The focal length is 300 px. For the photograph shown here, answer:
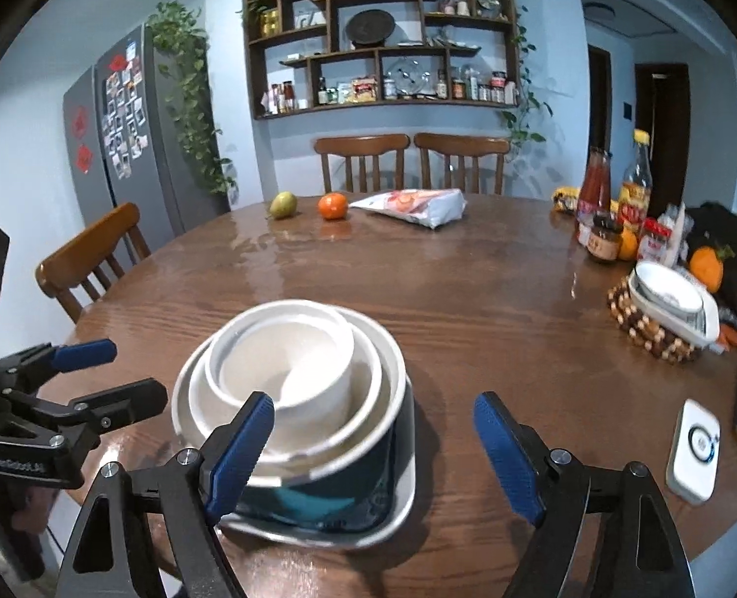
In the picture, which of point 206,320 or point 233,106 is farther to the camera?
point 233,106

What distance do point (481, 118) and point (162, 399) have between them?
5.254 feet

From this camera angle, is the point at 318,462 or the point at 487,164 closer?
the point at 318,462

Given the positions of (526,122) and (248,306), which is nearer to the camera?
(248,306)

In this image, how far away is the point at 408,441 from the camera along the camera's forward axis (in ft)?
0.550

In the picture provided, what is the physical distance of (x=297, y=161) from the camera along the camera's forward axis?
1509 millimetres

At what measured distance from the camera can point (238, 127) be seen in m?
1.265

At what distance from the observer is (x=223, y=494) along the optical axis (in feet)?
0.205

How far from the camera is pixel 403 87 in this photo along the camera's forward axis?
115.5cm

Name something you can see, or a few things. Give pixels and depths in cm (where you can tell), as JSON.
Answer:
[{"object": "pear", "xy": [283, 204], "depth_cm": 61.8}, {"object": "white square plate", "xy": [373, 527], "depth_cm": 13.2}, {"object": "white dish", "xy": [672, 297]}, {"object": "snack bag", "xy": [417, 204], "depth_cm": 49.9}, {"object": "beaded trivet", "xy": [643, 326]}]

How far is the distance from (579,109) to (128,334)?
191.3cm

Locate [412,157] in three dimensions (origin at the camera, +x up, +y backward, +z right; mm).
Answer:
(723, -1404, 218)

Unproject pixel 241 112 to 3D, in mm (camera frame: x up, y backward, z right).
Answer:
(944, -1217, -641)

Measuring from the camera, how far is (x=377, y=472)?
0.154 m

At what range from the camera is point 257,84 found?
1.188m

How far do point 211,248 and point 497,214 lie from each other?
1.949ft

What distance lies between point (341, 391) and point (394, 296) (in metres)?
0.214

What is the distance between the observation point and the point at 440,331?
290 millimetres
